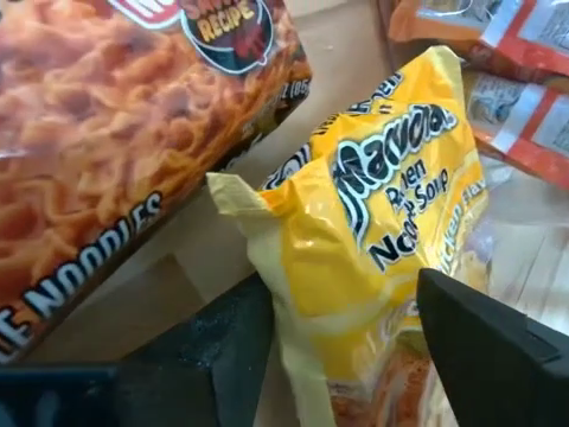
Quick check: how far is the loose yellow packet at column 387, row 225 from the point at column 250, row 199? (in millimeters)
38 mm.

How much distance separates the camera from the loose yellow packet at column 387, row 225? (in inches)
3.9 in.

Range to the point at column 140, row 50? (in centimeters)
6.8 cm.

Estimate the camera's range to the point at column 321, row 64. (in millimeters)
153 mm.

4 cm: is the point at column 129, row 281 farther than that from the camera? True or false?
True.

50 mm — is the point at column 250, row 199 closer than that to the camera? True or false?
False.

